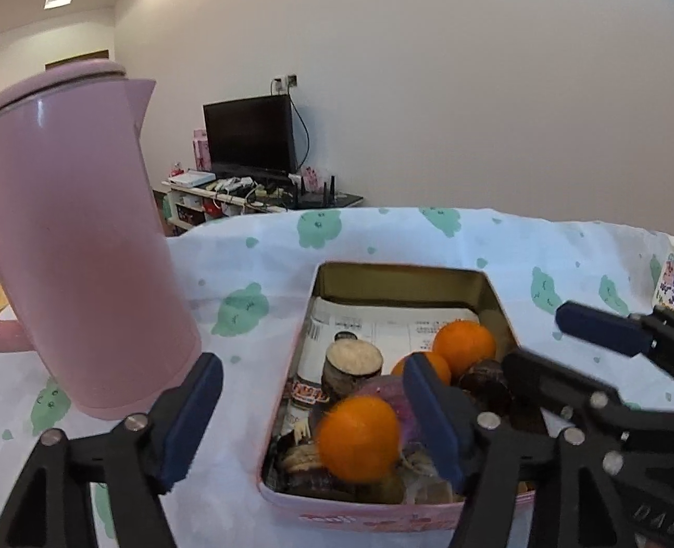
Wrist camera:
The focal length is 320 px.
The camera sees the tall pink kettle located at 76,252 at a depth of 130mm.
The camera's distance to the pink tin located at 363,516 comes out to 110mm.
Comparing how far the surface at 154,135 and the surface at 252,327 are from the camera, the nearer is the surface at 252,327.
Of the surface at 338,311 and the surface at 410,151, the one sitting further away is the surface at 410,151.
